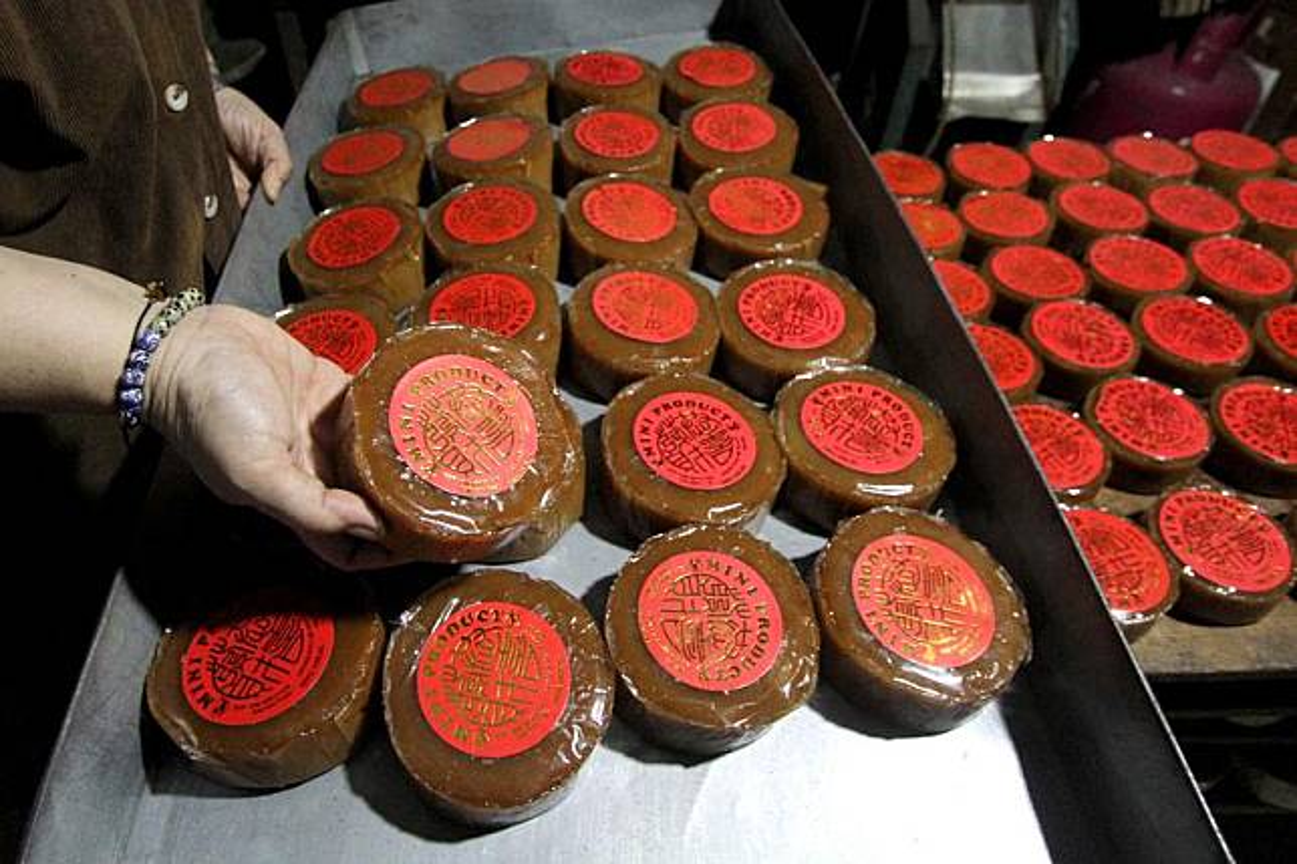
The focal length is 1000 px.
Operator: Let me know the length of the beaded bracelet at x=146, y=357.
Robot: 2.4 in
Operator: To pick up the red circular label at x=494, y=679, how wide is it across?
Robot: 2.4 in
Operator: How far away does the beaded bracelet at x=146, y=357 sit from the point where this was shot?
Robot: 15.2 in
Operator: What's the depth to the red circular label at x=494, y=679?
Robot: 15.3 in
